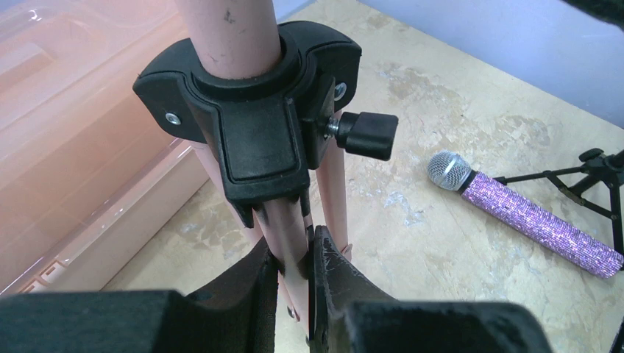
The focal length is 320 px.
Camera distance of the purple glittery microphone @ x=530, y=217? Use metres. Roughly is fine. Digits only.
0.38
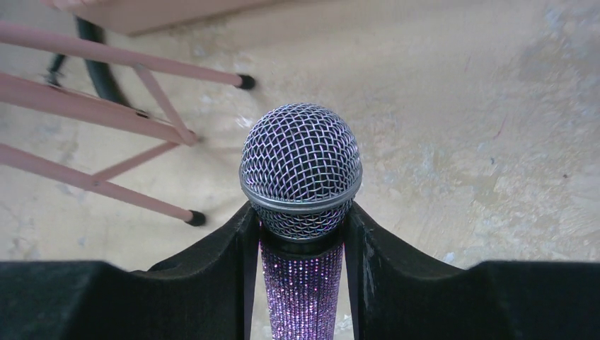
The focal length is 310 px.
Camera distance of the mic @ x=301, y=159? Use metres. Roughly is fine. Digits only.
0.11
